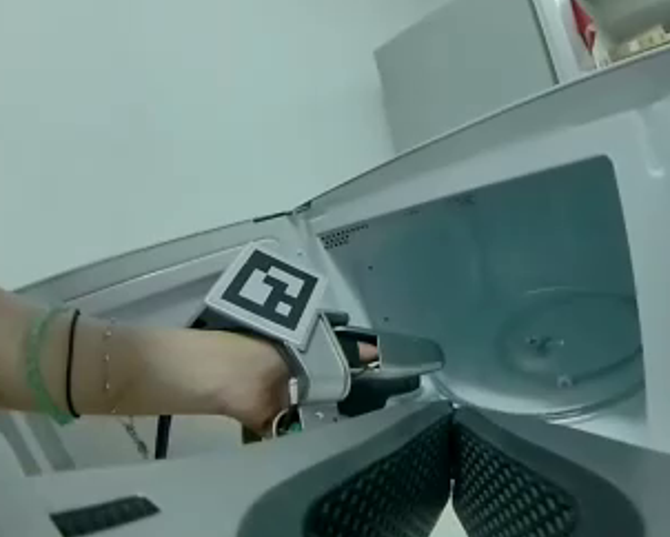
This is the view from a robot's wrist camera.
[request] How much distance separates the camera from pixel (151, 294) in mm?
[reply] 281
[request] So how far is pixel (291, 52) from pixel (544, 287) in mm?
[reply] 966
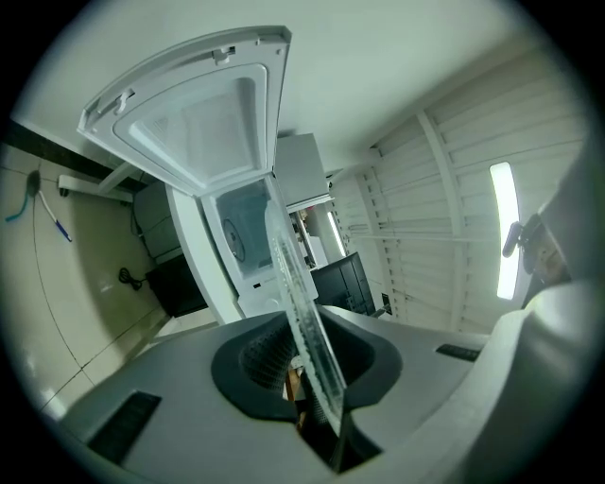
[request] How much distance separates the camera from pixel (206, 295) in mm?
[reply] 262
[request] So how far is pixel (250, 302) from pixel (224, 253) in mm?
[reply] 171
